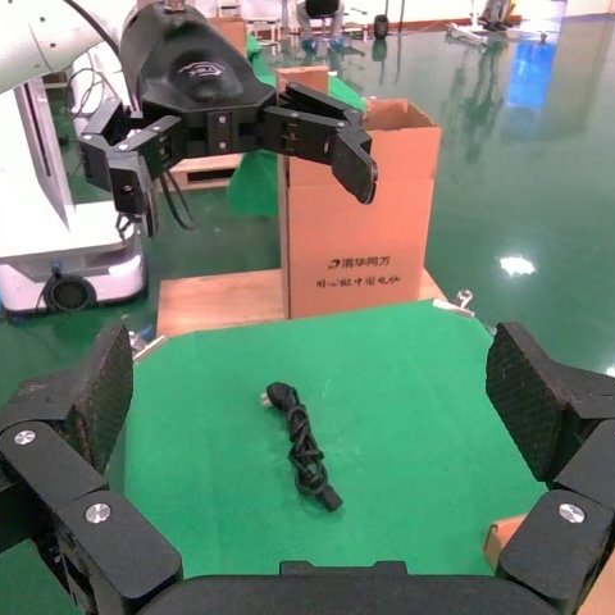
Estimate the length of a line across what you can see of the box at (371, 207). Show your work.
Physical span ≈ 40.0 cm
Edges: (281, 211), (431, 205)
Span in the image = sqrt((431 - 281)^2 + (211 - 205)^2) = 150 px
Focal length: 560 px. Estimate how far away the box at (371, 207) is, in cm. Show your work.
Distance = focal length * physical span / span in the image = 560 * 40.0 / 150 = 149.3 cm
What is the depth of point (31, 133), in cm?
191.6
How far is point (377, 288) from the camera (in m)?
1.64
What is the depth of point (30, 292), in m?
2.16
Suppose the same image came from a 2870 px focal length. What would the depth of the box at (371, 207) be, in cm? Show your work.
Distance = focal length * physical span / span in the image = 2870 * 40.0 / 150 = 765.3 cm
